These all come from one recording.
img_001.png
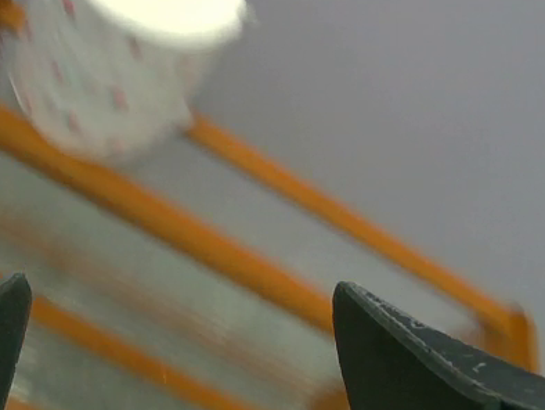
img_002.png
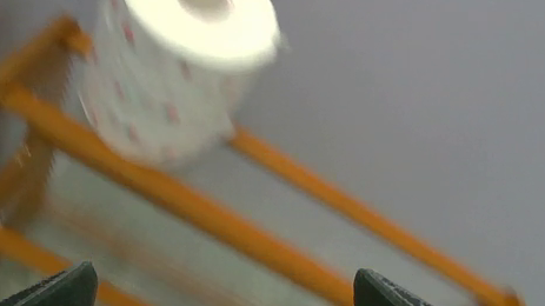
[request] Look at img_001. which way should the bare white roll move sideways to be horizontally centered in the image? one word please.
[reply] right
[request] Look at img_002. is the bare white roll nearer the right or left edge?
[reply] left
